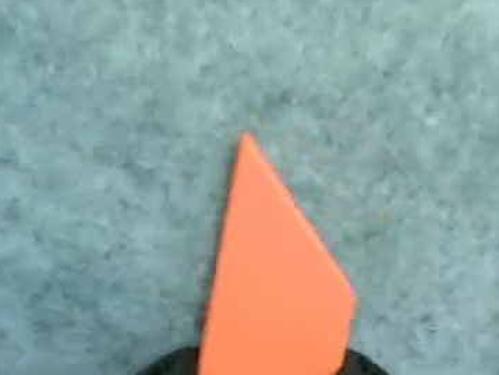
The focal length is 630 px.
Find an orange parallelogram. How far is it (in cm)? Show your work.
Position in the image: (280, 307)
Opposite edges: (205, 324), (345, 349)
Apparent span = √((345 - 205)² + (349 - 324)²) = 142 px
Real span ≈ 2.6 cm
Distance from the camera = focal length × real span / apparent span = 630 × 2.6 / 142 = 11.5 cm
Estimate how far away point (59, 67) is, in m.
0.11
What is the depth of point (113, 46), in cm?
11.1
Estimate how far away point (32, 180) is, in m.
0.11
